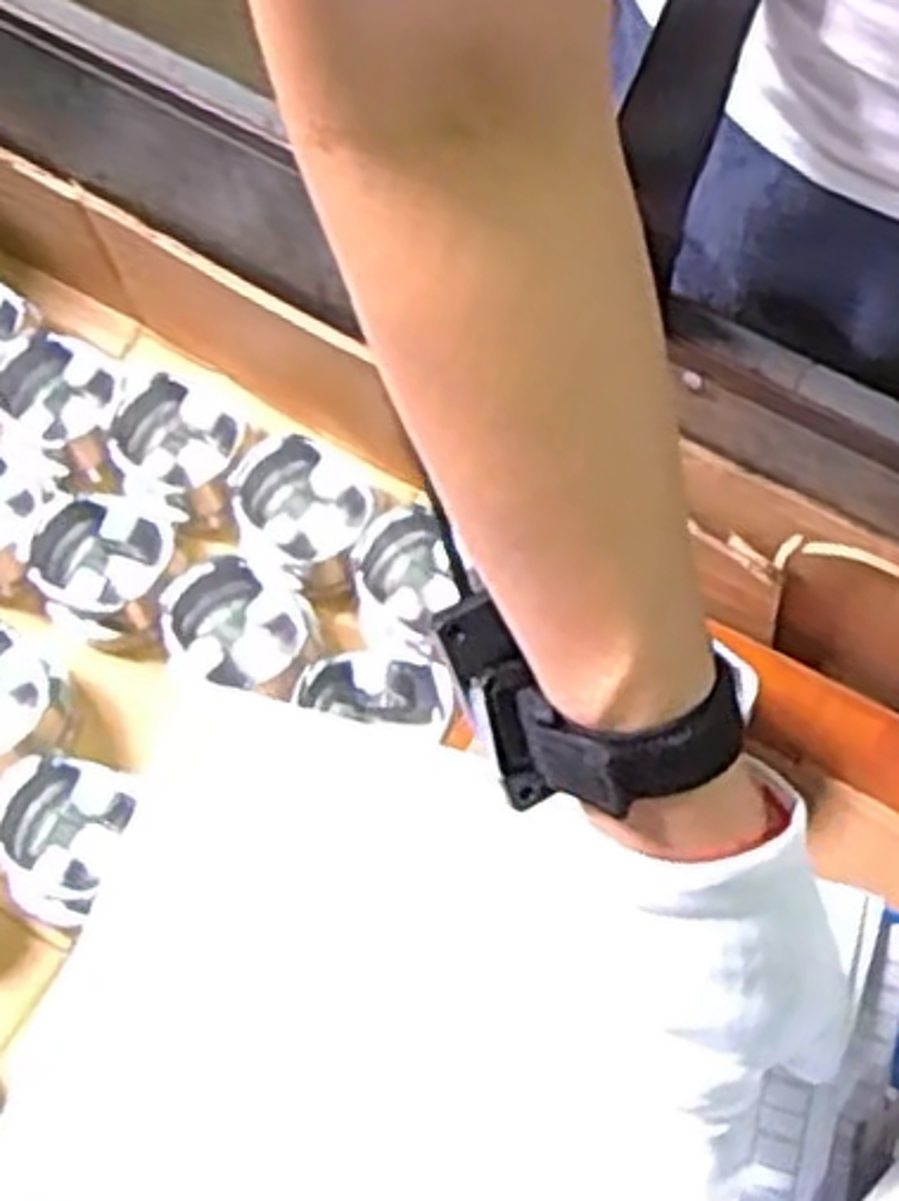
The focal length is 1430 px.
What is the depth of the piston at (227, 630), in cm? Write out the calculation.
Opposite edges: (160, 623), (314, 623)
True size: about 8.0 cm
Apparent size = 314 - 160 = 154 px
Depth = focal length * true size / apparent size = 1430 * 8.0 / 154 = 74.3 cm
